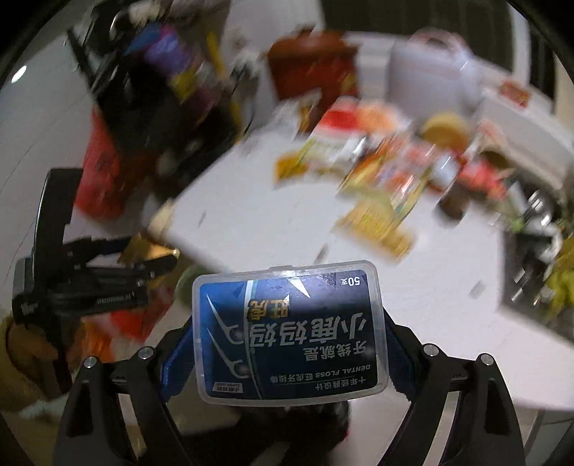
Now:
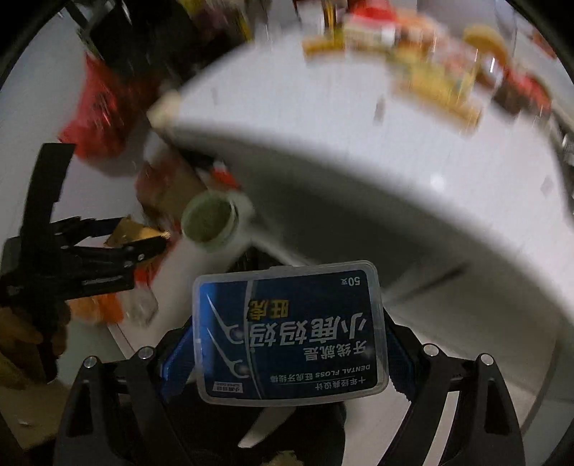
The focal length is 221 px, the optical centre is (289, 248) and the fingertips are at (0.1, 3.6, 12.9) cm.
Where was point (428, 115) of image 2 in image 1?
[363, 249]
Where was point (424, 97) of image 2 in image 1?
[361, 234]
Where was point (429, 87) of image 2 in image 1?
[369, 220]
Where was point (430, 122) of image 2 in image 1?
[365, 257]
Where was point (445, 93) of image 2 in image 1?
[382, 223]
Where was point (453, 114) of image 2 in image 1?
[385, 247]
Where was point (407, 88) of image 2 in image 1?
[348, 225]
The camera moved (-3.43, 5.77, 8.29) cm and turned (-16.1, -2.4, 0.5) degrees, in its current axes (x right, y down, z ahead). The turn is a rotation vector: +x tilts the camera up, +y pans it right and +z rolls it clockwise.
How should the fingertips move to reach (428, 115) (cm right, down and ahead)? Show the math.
In image 1: (363, 249)
Lens distortion: too large to triangulate
Estimated depth ≈ 14.4 cm
Right of the camera ≈ 12.7 cm
Down from the camera ≈ -12.2 cm
From the fingertips = (right, down, depth) − fingertips = (12.7, -12.2, 14.4) − (0.1, 3.6, 12.9) = (12.6, -15.8, 1.5) cm
Between the fingers? no
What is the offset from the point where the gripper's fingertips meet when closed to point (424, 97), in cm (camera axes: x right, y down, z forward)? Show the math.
In image 1: (361, 234)
Lens distortion: too large to triangulate
Estimated depth ≈ 13.9 cm
Right of the camera ≈ 12.6 cm
Down from the camera ≈ -14.0 cm
From the fingertips = (right, down, depth) − fingertips = (12.6, -14.0, 13.9) − (0.1, 3.6, 12.9) = (12.5, -17.6, 1.0) cm
Between the fingers? no
